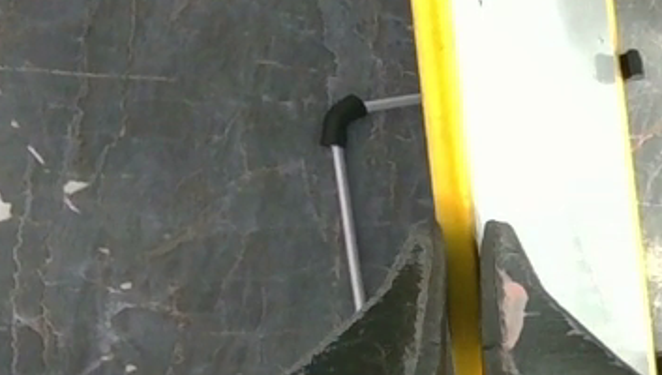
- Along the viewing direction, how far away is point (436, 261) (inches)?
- About 4.8 inches from the camera.
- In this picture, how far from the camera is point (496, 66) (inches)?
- Roughly 6.5 inches from the viewpoint.
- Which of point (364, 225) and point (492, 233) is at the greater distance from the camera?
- I think point (364, 225).
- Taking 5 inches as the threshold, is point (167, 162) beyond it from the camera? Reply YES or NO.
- YES.
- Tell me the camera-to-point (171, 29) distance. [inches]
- Somewhere near 13.2 inches.
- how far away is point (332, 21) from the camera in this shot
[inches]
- About 14.1 inches from the camera.
